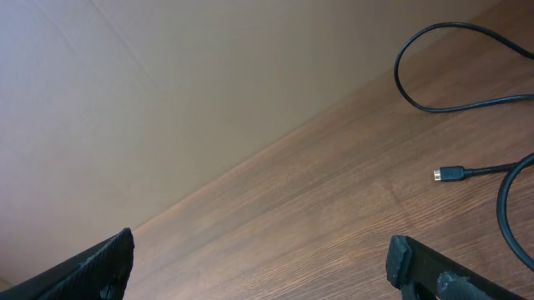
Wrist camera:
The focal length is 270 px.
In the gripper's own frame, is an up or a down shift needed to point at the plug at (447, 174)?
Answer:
down
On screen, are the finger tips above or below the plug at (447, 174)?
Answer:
below
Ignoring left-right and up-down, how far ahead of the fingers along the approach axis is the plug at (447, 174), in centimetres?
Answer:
18.0 centimetres
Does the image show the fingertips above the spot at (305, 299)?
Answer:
yes
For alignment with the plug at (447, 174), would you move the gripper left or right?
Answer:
right
